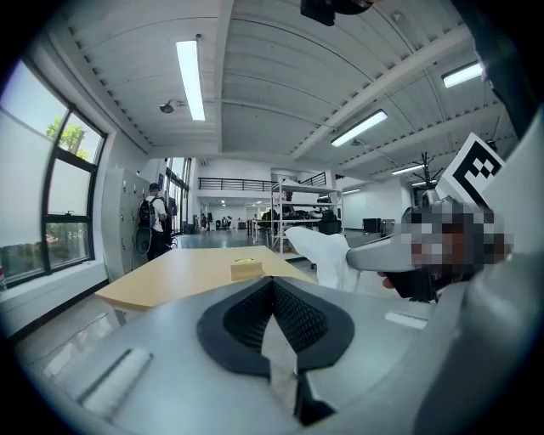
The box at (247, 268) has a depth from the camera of 2.0 feet.
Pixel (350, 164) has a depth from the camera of 11.6 feet.
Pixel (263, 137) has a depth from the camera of 8.2 feet.
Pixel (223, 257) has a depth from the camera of 3.1 feet.
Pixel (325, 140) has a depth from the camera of 8.4 feet.
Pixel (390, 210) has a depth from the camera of 14.4 feet.
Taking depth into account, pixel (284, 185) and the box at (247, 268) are 7.8 feet apart.
